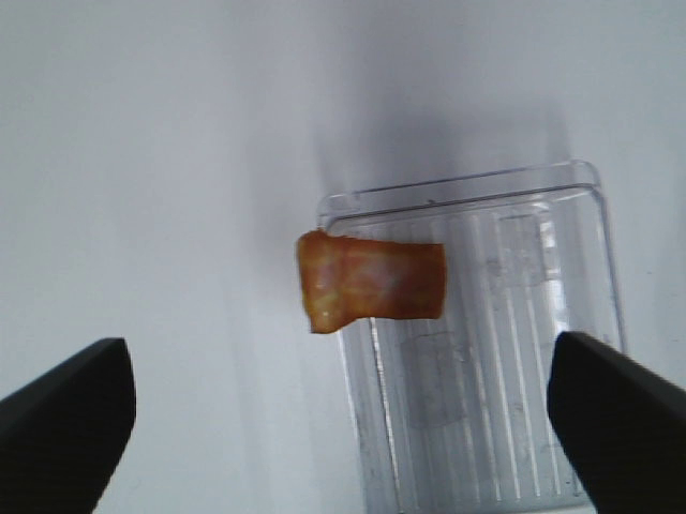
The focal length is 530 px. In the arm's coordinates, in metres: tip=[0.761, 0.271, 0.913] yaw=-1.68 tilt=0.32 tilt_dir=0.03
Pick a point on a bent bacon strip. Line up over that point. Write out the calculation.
Bent bacon strip: at (354, 278)
Spot straight below the gripper: (347, 282)
Gap right in the image ≈ 0.003 m
Gap up in the image ≈ -0.001 m
Image right, in the arm's axes = (cos(yaw), sin(yaw)) = (cos(-1.68), sin(-1.68)) = (-0.109, -0.994)
Image up, in the arm's axes = (-sin(yaw), cos(yaw)) = (0.994, -0.109)
Move = gap right × image right + gap up × image up = 0.003 × (-0.109, -0.994) + (-0.001) × (0.994, -0.109) = (-0.001, -0.003) m
Target = tip + move = (0.761, 0.271) + (-0.001, -0.003) = (0.760, 0.268) m
Distance to move = √((-0.001)² + (-0.003)²) = 0.003 m
Lined up before moving (within 0.02 m)? 0.003 < 0.02, so yes
